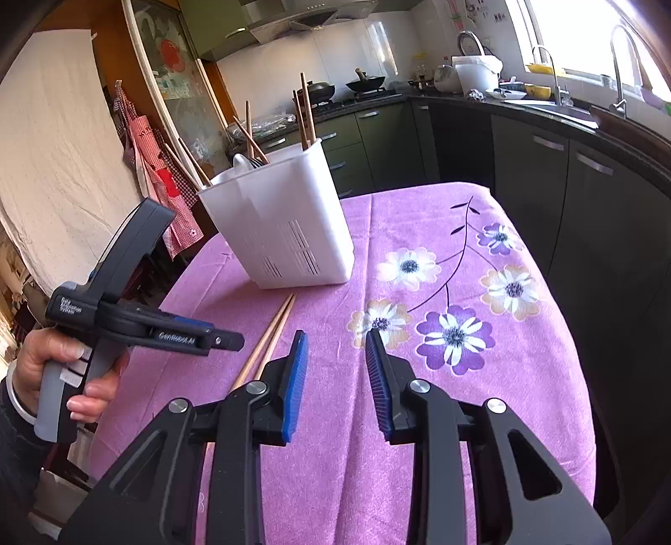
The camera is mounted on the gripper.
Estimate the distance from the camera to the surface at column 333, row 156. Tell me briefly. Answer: Close to 166 cm.
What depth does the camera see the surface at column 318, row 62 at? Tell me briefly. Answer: That's 160 cm.
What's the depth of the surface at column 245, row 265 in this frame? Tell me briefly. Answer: About 32 cm.
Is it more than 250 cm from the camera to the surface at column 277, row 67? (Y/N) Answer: N.
